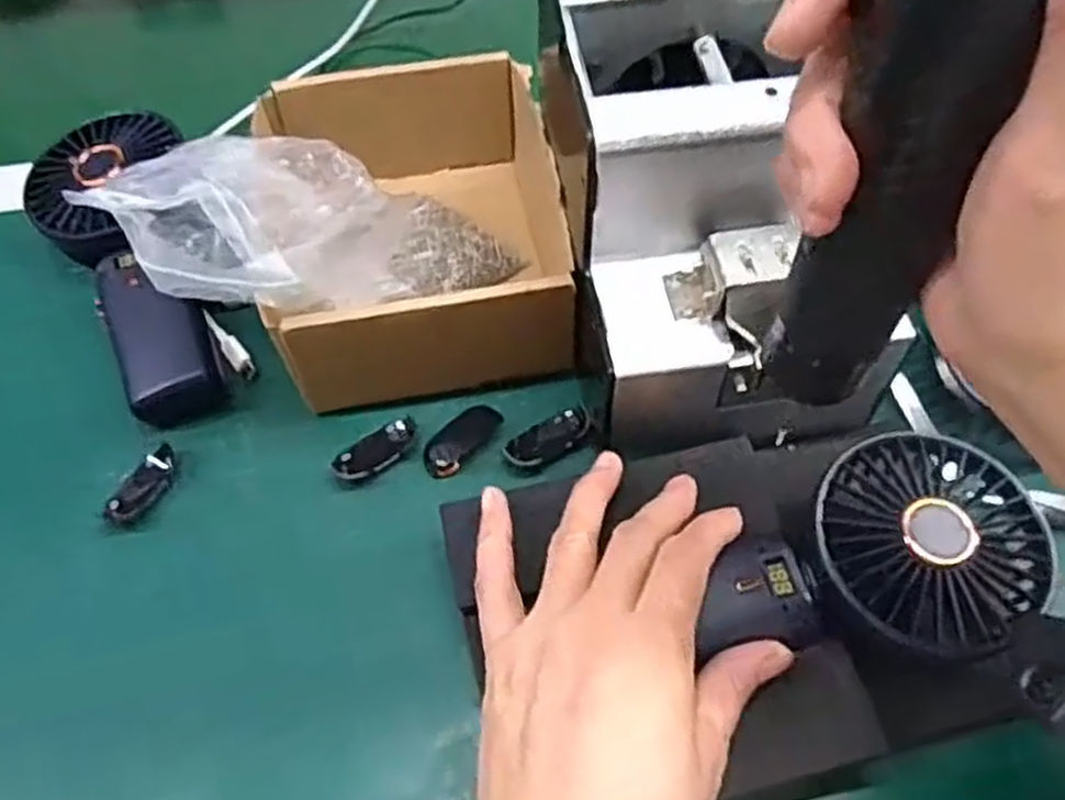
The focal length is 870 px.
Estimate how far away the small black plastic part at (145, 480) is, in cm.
39.0
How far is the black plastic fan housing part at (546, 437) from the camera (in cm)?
40.2
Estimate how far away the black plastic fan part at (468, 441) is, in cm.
40.2
